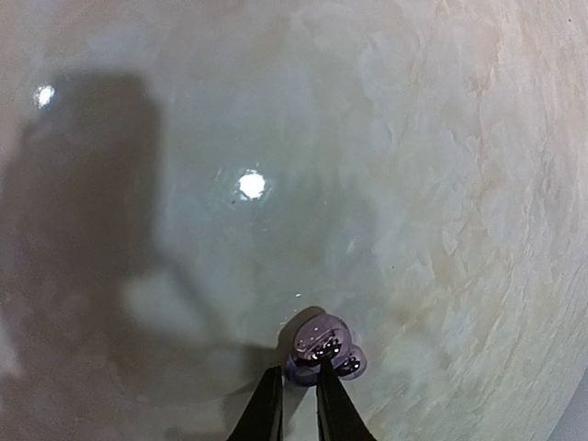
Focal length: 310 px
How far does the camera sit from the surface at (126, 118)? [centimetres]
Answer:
7.0cm
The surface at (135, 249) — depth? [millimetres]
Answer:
76mm
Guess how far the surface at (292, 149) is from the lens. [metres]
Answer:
0.088m
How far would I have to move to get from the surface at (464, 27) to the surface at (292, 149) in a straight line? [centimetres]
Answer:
10.2cm
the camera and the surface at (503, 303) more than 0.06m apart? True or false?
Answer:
true
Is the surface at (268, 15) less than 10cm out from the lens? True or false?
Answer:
true
